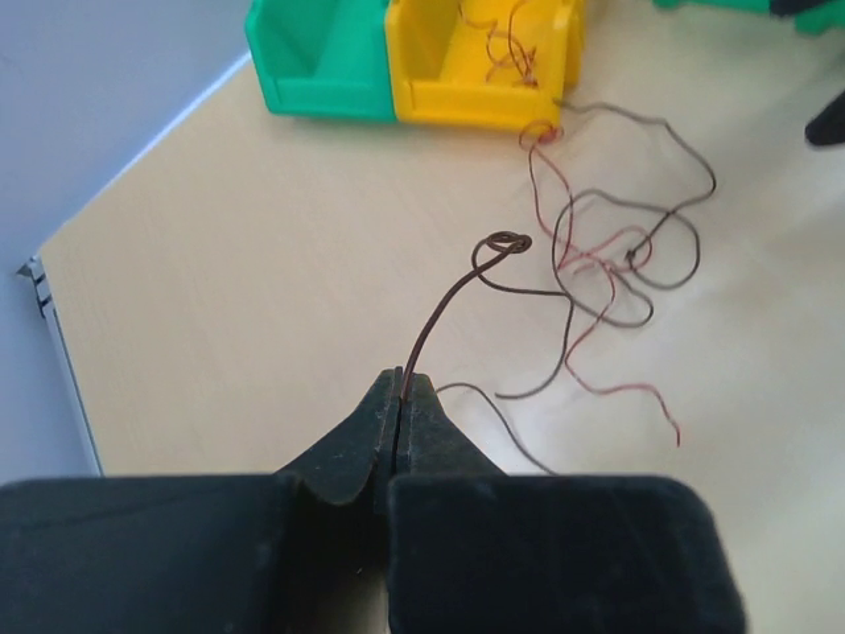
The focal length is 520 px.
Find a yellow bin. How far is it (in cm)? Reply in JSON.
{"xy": [456, 52], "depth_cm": 40.3}
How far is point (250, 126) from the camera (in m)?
0.47
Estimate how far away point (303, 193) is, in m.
0.43
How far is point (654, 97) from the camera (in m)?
0.35
